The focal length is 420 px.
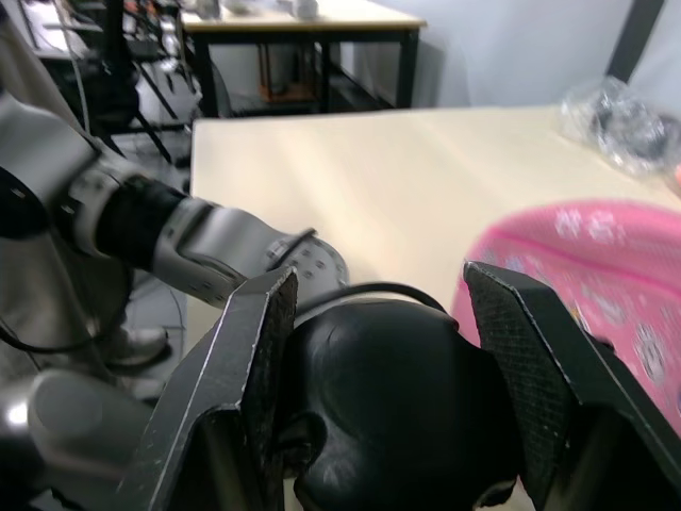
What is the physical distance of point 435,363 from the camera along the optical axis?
0.250 feet

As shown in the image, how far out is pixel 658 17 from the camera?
78.5 centimetres

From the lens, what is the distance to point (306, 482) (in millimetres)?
64

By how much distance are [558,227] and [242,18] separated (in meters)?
1.245

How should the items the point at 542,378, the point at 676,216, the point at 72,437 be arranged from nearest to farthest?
the point at 542,378, the point at 676,216, the point at 72,437

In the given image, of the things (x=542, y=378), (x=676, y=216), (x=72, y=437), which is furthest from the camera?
(x=72, y=437)

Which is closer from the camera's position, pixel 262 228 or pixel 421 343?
pixel 421 343

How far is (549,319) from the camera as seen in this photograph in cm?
6.6

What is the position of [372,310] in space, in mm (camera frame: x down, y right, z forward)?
(12, 7, 86)

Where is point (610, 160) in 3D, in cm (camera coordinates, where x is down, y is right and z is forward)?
(-13.5, 39.8, 60.3)

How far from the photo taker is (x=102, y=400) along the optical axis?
1.183ft

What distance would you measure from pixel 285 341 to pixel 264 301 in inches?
0.61

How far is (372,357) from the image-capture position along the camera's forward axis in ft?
0.248

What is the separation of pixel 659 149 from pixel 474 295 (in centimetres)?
62.6

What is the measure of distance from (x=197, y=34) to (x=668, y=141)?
1.118 metres

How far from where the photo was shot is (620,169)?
0.586m

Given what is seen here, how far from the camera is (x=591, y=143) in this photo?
2.099 ft

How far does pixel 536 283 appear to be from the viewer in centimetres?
7.6

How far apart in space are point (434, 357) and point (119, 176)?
9.56 inches

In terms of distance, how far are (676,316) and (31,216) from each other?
33.9 cm

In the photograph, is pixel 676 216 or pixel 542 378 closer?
pixel 542 378

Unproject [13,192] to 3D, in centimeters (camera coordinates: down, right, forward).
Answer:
(-3.3, -18.2, 22.6)

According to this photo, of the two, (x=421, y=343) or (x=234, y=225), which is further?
(x=234, y=225)
